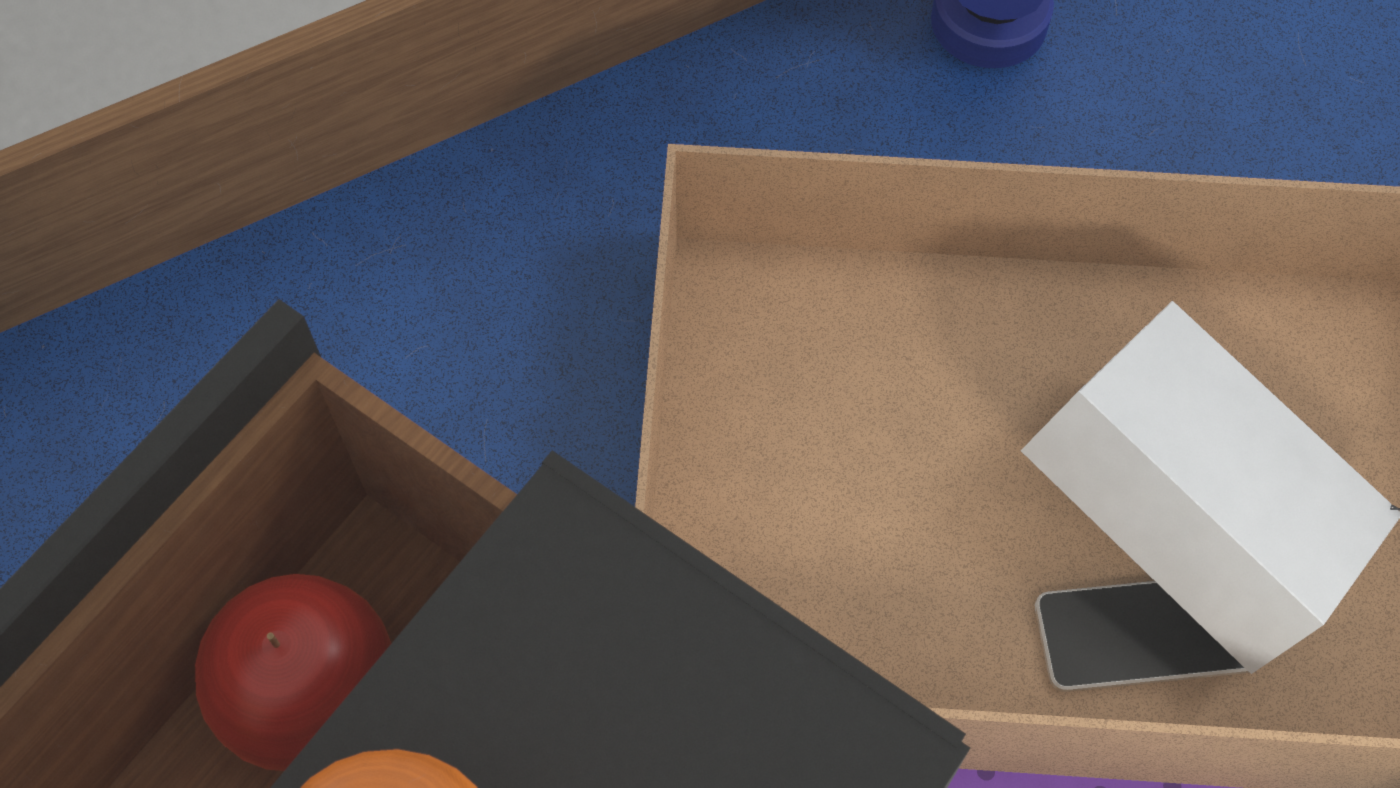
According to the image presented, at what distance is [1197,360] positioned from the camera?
1.130 meters

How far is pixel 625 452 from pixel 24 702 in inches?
26.48

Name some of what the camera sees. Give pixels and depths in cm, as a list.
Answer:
- box [1214, 488]: 106.9 cm

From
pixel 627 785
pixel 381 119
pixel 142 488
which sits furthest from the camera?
pixel 381 119

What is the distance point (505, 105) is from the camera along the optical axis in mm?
1338

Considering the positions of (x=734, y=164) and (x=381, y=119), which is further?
(x=381, y=119)

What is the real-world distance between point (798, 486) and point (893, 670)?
0.486ft

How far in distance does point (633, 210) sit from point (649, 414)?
26.2 centimetres

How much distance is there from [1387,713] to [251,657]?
81.9cm

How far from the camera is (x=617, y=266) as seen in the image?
128.5 cm

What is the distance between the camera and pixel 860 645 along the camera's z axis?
1151 mm

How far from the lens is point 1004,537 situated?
46.69 inches

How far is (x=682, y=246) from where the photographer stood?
1.290 metres

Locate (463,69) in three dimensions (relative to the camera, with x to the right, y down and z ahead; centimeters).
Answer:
(-17.9, -24.5, 127.4)

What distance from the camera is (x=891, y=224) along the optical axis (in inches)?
49.41

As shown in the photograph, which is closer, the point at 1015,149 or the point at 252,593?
the point at 252,593

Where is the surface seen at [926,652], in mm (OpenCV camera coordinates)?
(154, 176, 1149)

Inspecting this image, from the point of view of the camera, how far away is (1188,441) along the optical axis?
3.557ft
